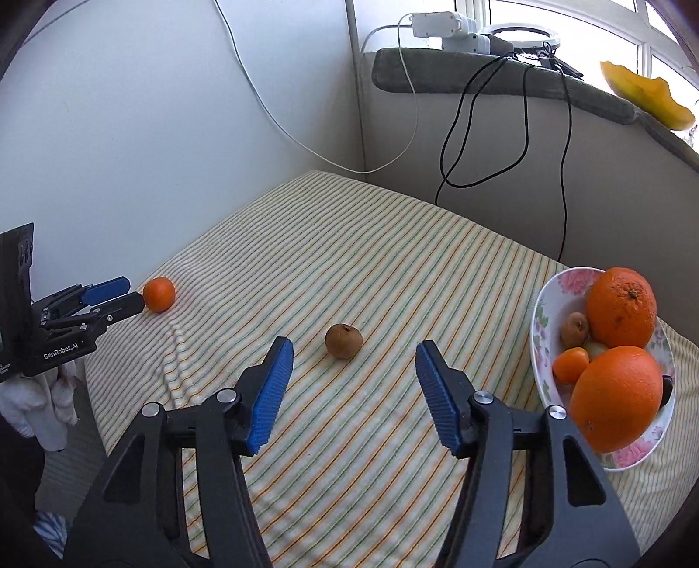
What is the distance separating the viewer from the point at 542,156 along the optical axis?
0.278m

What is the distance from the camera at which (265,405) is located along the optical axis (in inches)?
3.02

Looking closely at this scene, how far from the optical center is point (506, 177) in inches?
13.32

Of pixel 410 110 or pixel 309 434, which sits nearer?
pixel 309 434

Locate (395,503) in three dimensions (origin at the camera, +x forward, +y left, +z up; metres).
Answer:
(0.113, -0.025, -0.131)

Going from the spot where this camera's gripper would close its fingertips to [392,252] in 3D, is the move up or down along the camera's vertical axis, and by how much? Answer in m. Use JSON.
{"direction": "up", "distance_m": 0.060}

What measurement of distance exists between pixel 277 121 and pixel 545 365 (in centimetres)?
42.5

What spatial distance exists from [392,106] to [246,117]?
0.246 m

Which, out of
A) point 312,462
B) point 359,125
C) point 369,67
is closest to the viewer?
point 312,462

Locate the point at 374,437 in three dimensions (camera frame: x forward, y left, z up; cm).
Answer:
(14.7, -1.4, -10.0)

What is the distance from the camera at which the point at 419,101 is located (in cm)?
35.6

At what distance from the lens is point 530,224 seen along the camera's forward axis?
0.358 m

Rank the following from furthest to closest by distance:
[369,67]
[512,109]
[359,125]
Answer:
[359,125]
[369,67]
[512,109]

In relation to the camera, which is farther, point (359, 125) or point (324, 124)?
point (359, 125)

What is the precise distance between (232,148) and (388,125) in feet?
0.895

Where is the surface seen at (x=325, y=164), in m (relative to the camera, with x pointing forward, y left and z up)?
(0.449, 0.047, 0.201)

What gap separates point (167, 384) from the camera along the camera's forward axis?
17.4 centimetres

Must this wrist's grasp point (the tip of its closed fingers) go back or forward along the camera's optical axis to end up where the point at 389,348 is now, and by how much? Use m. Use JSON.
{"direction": "forward", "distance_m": 0.063}

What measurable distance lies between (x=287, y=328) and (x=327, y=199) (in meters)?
0.196

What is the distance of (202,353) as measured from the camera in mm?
199

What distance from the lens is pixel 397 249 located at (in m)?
0.261

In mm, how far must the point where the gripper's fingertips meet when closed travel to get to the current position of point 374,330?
76

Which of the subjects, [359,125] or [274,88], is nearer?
[274,88]

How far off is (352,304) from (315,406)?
0.091m

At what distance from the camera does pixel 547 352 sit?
145 mm

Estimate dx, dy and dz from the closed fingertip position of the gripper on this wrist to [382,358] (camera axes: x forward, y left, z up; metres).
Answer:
(0.058, -0.021, -0.022)

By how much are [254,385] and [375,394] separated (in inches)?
4.34
